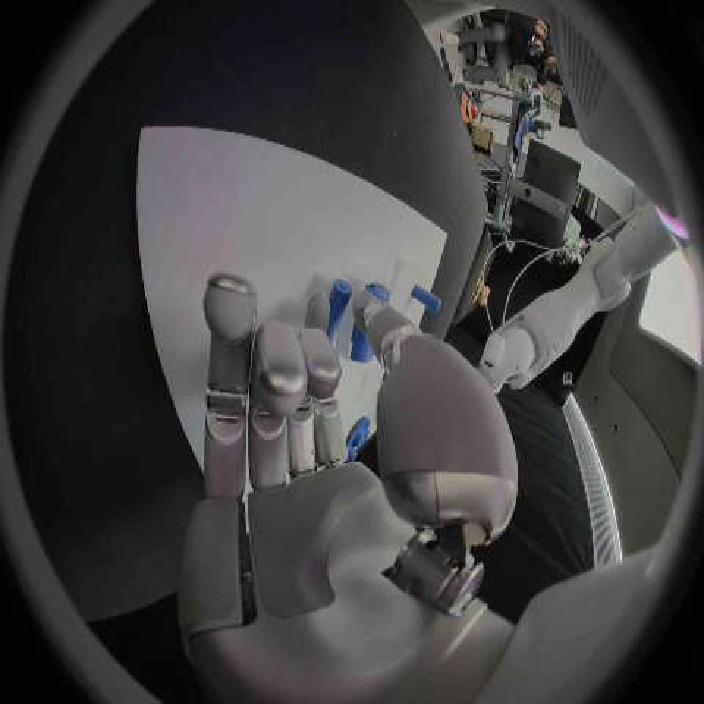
In camera coordinates, point (395,150) has a depth of 14 centimetres.
In camera coordinates, point (305,291) has a depth of 15 centimetres.
In camera coordinates, point (182,320) has a depth of 9 centimetres.
In camera coordinates, point (343,148) has a depth of 11 centimetres.
In camera coordinates, point (339,225) has a depth of 14 centimetres.
In camera coordinates, point (226,165) has a depth of 7 centimetres.
Relative to the camera, point (286,314) sits at a depth of 14 centimetres.
